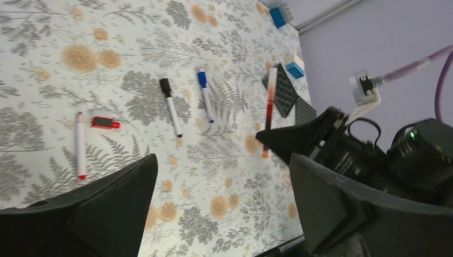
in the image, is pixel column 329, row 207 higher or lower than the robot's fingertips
lower
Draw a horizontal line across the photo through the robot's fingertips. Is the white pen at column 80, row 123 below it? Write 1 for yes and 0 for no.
0
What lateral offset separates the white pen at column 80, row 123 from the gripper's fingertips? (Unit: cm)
18.5 centimeters left
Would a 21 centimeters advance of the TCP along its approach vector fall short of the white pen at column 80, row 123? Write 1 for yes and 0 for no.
0
